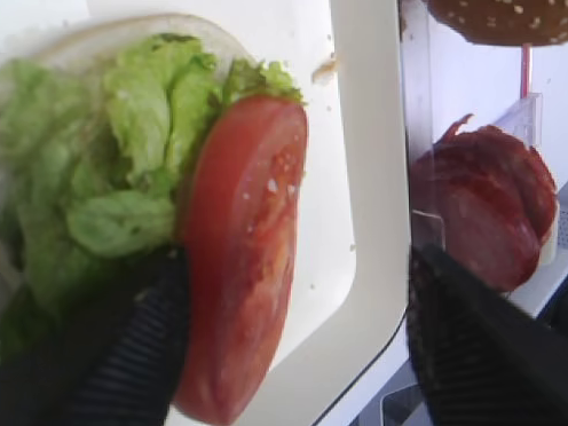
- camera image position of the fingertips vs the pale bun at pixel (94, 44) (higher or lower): lower
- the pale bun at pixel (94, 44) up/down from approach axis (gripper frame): up: 46 mm
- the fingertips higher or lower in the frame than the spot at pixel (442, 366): higher
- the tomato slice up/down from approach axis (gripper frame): up: 4 mm
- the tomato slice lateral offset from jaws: left: 14 mm
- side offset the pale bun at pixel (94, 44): left: 48 mm
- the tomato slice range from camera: 134 mm
